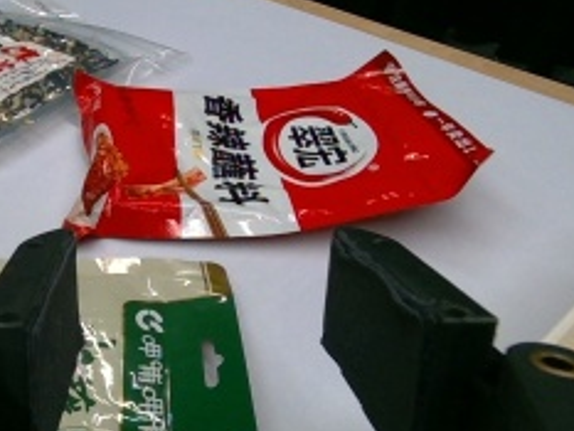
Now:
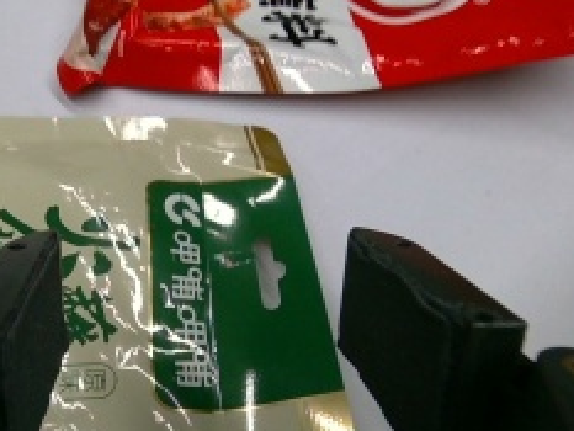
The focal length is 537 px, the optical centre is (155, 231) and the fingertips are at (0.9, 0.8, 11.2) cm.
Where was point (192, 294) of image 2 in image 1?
[153, 379]
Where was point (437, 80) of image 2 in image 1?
[341, 224]
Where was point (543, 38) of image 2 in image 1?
[414, 192]
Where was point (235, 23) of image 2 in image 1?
[194, 190]
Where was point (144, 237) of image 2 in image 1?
[118, 339]
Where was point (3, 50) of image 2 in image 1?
[25, 214]
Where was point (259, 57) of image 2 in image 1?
[210, 213]
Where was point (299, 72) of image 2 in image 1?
[243, 221]
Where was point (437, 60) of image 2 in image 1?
[341, 210]
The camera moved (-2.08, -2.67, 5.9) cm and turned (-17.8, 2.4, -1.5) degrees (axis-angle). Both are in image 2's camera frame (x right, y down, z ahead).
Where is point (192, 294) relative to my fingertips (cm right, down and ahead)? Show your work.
In image 1: (153, 379)
Lens distortion: small
With the camera's turn undone = (153, 379) rotated by (17.8, -2.4, 1.5) degrees = (129, 208)
Disparity in y = 208 - 294 = -86 px
Pixels from centre = 208 - 231 = -23 px
Depth = (focal length × move down - pixels from centre × move ahead) / disparity = (537 × (-2.67) - (-23) × 5.9) / (-86) = (-1433.79 - (-135.7)) / (-86) = -1298.09 / (-86) = 15.1 cm
Right of the camera = (x - centre x) × depth / focal length = (192 - 155) × 15.1 / 537 = 1.0 cm
Down from the camera = (y - centre y) × depth / focal length = (294 - 231) × 15.1 / 537 = 1.8 cm
From the fingertips = (right, down, depth) - fingertips = (1.0, 1.8, 15.1) - (0.9, 0.8, 11.2) = (0.1, 1.0, 3.9) cm
Between the fingers? no
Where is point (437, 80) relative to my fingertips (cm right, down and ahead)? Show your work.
In image 1: (341, 224)
Lens distortion: small
With the camera's turn undone = (341, 224) rotated by (17.8, -2.4, 1.5) degrees = (327, 57)
Disparity in x = 327 - 437 = -110 px
Pixels from centre = 327 - 155 = 172 px
Depth = (focal length × move right - pixels from centre × move ahead) / disparity = (537 × (-2.08) - 172 × 5.9) / (-110) = (-1116.96 - 1014.8) / (-110) = -2131.76 / (-110) = 19.4 cm
Right of the camera = (x - centre x) × depth / focal length = (437 - 155) × 19.4 / 537 = 10.2 cm
Down from the camera = (y - centre y) × depth / focal length = (80 - 231) × 19.4 / 537 = -5.5 cm
From the fingertips = (right, down, depth) - fingertips = (10.2, -5.5, 19.4) - (0.9, 0.8, 11.2) = (9.3, -6.3, 8.2) cm
Between the fingers? no
